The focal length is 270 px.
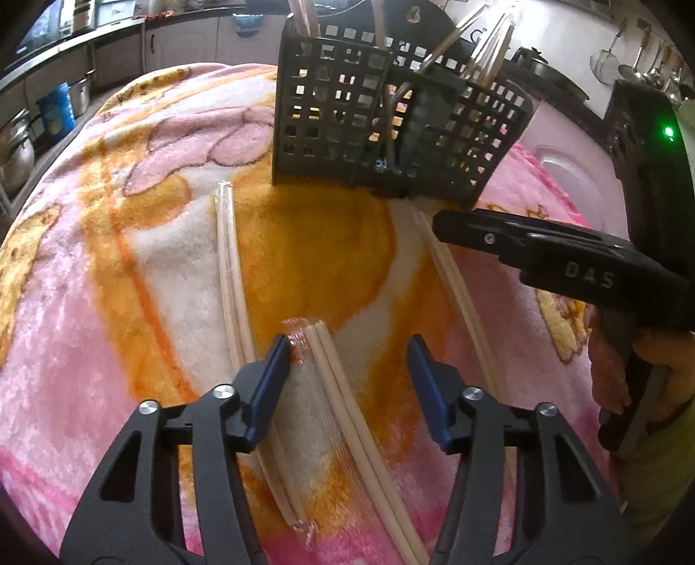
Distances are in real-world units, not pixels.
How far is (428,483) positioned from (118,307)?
0.591ft

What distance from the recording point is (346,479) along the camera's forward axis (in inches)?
3.55

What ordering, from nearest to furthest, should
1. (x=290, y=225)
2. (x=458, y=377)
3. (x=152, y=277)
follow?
(x=458, y=377), (x=152, y=277), (x=290, y=225)

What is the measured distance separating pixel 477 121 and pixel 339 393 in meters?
0.191

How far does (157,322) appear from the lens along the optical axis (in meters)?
0.108

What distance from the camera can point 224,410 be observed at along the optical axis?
6.8 centimetres

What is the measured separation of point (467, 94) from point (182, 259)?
0.204 meters

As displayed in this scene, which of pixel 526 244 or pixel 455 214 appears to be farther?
pixel 455 214

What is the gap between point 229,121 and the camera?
0.223m

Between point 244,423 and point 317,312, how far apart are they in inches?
2.85

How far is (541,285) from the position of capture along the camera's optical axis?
0.081 meters

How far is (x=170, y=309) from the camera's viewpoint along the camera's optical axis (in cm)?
11.3

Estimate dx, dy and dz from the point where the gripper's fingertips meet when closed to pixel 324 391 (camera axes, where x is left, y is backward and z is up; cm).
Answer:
(1.0, 1.9, -1.6)

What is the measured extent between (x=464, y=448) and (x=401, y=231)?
14.3 cm

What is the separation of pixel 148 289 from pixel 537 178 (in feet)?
1.675

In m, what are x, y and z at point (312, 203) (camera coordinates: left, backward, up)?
(0.023, -0.174, 0.050)

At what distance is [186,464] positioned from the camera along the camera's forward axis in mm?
77

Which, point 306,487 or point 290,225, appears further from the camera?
point 290,225

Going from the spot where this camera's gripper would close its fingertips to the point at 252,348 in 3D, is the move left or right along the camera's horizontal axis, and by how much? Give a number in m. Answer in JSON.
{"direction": "left", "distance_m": 0.043}

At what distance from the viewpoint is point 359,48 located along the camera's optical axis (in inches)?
4.34

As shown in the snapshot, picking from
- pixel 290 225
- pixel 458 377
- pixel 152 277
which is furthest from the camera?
pixel 290 225

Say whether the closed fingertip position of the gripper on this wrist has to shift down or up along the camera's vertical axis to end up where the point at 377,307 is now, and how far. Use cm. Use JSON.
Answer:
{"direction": "up", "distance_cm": 1.9}

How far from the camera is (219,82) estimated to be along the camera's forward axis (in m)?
0.303

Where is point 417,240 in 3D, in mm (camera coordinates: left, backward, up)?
(-48, -177, 25)

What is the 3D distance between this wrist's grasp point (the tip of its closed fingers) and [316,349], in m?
0.018

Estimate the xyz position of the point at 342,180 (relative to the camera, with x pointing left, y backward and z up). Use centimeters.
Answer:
(0.4, -19.2, 7.2)

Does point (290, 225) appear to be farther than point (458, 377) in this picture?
Yes
